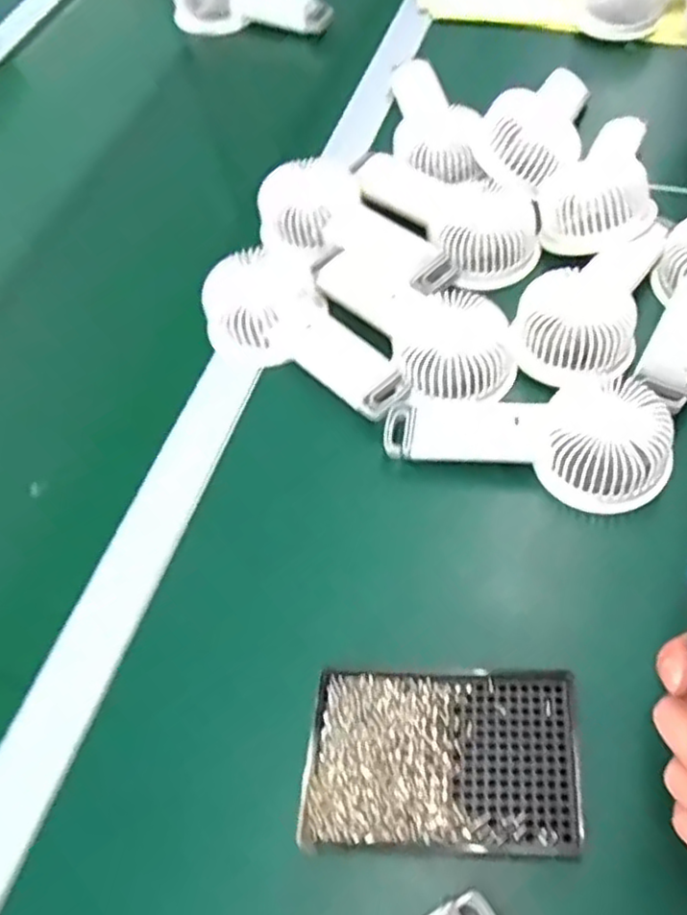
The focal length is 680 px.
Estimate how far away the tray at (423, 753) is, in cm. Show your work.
Opposite edges: (304, 767), (580, 767)
Actual size ≈ 14.2 cm
Size in the image = 580 − 304 = 276 px
Depth = focal length × actual size ÷ size in the image = 680 × 14.2 ÷ 276 = 35.0 cm
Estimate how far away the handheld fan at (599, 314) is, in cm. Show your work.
Opposite edges: (667, 225), (523, 373)
Actual size ≈ 15.2 cm
Size in the image = √((667 − 523)² + (373 − 225)²) = 206 px
Depth = focal length × actual size ÷ size in the image = 680 × 15.2 ÷ 206 = 50.2 cm
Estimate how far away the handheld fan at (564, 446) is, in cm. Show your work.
Opposite edges: (383, 448), (675, 433)
Actual size ≈ 19.2 cm
Size in the image = √((675 − 383)² + (448 − 433)²) = 292 px
Depth = focal length × actual size ÷ size in the image = 680 × 19.2 ÷ 292 = 44.7 cm
